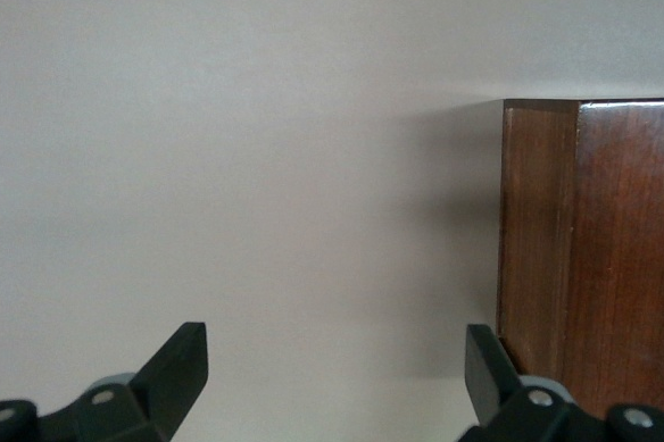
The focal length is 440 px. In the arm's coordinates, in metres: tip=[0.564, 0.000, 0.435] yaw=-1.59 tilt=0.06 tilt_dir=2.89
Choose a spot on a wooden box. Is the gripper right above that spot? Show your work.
Wooden box: pixel (612, 307)
Going straight down, the gripper lands at: (361, 179)
Gap right in the picture: about 0.234 m
Gap up in the picture: about -0.094 m
Picture right, in the arm's axes = (cos(yaw), sin(yaw)) = (cos(-1.59), sin(-1.59)) = (-0.019, -1.000)
Picture up, in the arm's axes = (-sin(yaw), cos(yaw)) = (1.000, -0.019)
Move = gap right * picture right + gap up * picture up = 0.234 * (-0.019, -1.000) + (-0.094) * (1.000, -0.019) = (-0.098, -0.232) m
New position = tip + move = (0.564, 0.000) + (-0.098, -0.232) = (0.466, -0.232) m
Distance to move = sqrt((-0.098)^2 + (-0.232)^2) = 0.252 m
Lined up (within 0.02 m)? 0.252 >= 0.02, so no
